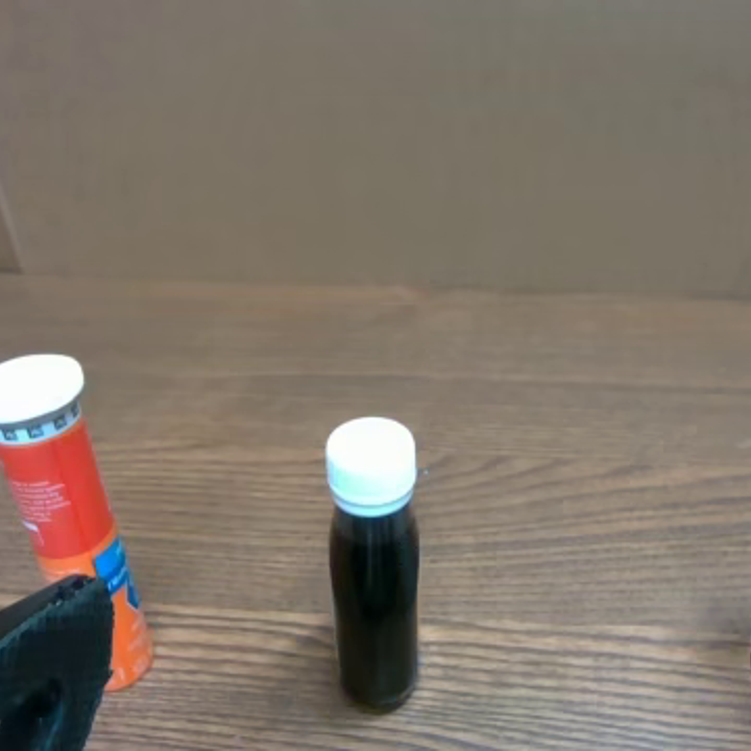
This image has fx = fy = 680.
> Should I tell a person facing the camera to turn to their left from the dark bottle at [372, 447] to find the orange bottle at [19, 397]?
No.
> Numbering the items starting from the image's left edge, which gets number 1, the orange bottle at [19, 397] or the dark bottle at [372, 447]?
The orange bottle.
